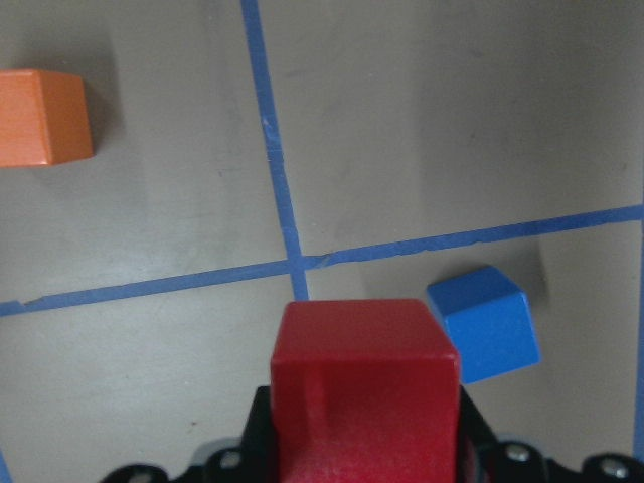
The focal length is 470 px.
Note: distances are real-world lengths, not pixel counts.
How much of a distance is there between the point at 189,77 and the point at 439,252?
18.8cm

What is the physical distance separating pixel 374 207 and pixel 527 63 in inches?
4.83

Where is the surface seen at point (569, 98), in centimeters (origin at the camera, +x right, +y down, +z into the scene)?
(14.7, -8.6, 28.0)

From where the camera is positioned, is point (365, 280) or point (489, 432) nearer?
point (489, 432)

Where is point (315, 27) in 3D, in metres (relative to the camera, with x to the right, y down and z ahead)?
(-0.005, -0.123, 0.268)

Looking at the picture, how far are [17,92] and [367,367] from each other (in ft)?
0.773

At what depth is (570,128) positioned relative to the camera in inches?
11.21

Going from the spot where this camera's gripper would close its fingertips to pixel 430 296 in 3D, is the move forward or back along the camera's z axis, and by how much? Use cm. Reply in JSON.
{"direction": "forward", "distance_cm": 13.4}

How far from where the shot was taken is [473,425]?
126mm

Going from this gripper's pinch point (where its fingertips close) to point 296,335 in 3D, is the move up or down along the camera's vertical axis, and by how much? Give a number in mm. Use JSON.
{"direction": "up", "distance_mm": 29}

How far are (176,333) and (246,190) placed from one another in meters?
0.112

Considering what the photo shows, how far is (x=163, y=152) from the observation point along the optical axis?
287 mm

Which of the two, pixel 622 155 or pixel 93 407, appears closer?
pixel 622 155

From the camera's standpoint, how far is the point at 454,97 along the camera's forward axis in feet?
0.916

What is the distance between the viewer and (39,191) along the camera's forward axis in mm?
294

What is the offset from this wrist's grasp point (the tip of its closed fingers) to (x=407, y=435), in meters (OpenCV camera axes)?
(0.011, -0.004, -0.032)

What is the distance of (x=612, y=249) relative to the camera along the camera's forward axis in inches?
12.06

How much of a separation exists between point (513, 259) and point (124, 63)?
27.0 cm

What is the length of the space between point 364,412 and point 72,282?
0.255 m

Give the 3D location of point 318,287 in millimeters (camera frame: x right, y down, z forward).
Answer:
(-4, 31, 312)

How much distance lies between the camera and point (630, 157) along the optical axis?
0.951 feet

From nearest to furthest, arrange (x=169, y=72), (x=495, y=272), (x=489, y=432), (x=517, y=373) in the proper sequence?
(x=489, y=432), (x=169, y=72), (x=495, y=272), (x=517, y=373)

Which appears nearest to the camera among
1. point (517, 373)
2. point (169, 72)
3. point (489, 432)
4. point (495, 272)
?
point (489, 432)

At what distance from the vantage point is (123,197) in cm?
29.5

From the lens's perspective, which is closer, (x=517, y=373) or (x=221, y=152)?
(x=221, y=152)

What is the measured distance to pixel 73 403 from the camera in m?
0.336

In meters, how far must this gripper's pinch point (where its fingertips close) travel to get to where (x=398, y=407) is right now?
0.036
